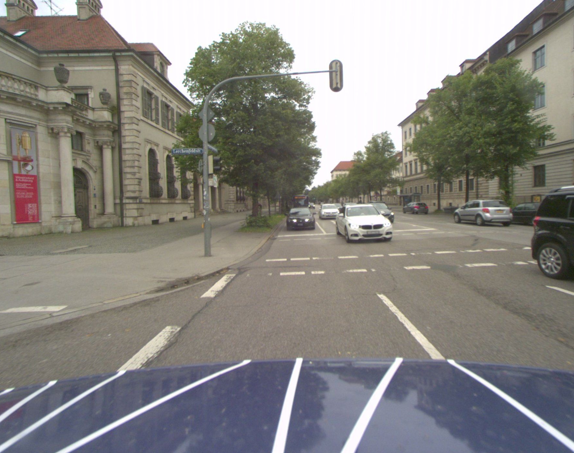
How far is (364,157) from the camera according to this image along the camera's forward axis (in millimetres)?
66276

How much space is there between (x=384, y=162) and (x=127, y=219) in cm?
4597

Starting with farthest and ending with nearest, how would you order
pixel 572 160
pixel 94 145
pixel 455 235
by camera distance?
pixel 572 160
pixel 94 145
pixel 455 235

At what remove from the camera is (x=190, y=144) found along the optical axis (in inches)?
660

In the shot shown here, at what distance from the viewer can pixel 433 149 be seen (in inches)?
1148

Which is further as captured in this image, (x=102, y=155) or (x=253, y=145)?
(x=102, y=155)

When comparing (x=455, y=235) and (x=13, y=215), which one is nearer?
(x=455, y=235)

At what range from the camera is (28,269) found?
8967 mm

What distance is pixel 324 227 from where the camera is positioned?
19.6m

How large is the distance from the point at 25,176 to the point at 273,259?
49.1 feet

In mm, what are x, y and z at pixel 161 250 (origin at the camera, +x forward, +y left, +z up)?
(11884, 4908, -904)

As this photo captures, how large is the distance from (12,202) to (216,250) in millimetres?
11830

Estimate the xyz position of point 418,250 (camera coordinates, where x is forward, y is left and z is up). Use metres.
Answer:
(9.23, -4.19, -0.77)

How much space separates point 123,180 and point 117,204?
181cm

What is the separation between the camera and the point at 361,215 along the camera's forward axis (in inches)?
515

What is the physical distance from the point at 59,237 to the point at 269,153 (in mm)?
12377

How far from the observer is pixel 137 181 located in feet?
69.8

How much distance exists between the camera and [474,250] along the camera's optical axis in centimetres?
877

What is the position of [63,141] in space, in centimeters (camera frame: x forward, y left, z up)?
(1682, 1246, 477)

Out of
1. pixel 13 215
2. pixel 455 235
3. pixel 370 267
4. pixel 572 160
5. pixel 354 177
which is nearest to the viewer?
pixel 370 267

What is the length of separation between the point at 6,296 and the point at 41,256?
597 cm

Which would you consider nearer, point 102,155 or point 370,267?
point 370,267

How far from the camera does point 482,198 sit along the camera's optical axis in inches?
1560
